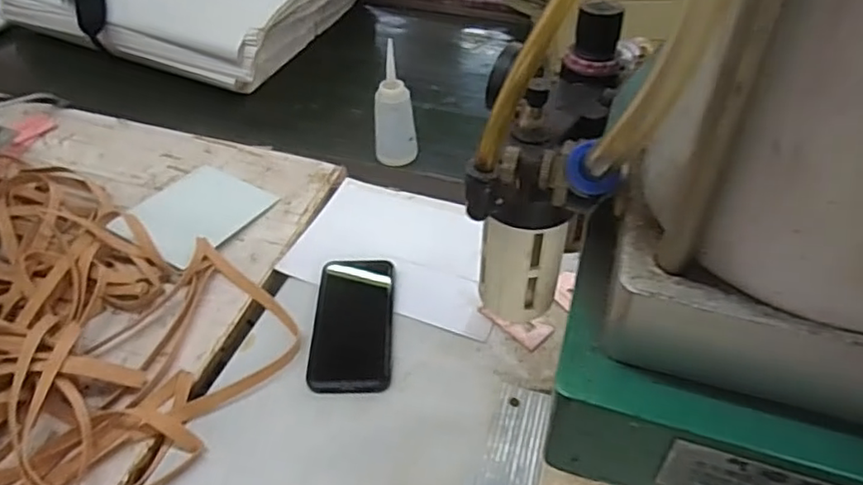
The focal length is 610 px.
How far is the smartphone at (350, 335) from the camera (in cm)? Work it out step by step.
Opposite edges: (352, 261), (348, 393)
Actual size parallel to the image plane ≈ 13.0 cm
Size in the image = sqrt((352 - 348)^2 + (393 - 261)^2) = 132 px
Depth = focal length * actual size / size in the image = 610 * 13.0 / 132 = 60.1 cm
